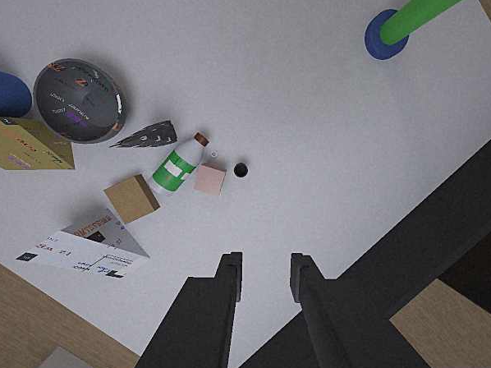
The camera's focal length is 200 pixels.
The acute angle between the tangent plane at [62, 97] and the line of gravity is 37 deg.
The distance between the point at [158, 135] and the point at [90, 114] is 20.3 centimetres.
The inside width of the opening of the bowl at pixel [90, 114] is 13.5 centimetres.
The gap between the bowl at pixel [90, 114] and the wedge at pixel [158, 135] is 3.4 centimetres.
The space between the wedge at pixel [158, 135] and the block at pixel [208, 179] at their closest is 7.1 centimetres.
